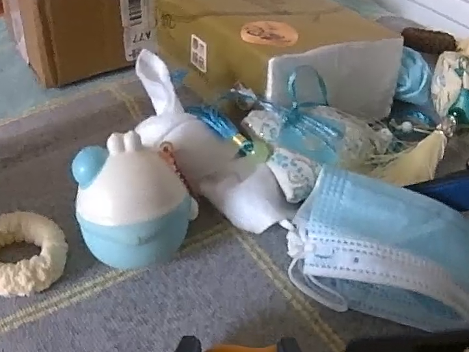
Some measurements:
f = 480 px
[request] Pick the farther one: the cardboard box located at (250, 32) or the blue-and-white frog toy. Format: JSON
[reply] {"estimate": "cardboard box"}
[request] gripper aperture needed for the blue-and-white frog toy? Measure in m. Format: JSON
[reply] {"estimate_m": 0.042}
